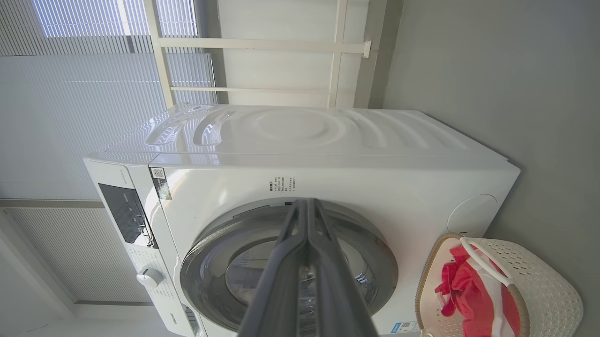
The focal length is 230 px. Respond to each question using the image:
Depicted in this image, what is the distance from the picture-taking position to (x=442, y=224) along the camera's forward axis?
438 millimetres

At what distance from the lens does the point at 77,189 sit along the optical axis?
1244mm

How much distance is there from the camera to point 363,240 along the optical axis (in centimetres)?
39.5

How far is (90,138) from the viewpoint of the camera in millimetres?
1113

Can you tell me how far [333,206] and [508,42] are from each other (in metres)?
0.47

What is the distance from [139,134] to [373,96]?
82.6cm

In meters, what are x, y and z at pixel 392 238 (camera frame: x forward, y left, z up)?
(0.451, -0.179, -0.137)

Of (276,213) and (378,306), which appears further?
(378,306)

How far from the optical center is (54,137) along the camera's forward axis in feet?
3.62

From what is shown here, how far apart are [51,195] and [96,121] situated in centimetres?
63.1

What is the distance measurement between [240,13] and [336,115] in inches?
26.27

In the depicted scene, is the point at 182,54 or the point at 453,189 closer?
the point at 453,189

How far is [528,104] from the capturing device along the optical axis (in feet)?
1.29

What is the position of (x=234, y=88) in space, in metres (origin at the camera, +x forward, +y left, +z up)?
(1.014, 0.303, 0.363)

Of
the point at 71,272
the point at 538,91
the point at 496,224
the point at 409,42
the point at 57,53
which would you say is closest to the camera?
the point at 538,91

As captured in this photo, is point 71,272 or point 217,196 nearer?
point 217,196

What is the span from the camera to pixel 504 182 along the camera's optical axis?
39.3 centimetres

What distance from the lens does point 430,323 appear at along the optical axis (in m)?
0.50

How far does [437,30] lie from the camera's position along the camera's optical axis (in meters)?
0.64

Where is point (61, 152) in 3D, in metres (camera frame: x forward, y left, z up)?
(1.140, 1.275, 0.092)

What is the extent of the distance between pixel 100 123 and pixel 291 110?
42.36 inches

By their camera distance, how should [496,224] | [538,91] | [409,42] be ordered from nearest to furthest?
[538,91]
[496,224]
[409,42]

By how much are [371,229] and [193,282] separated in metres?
0.34
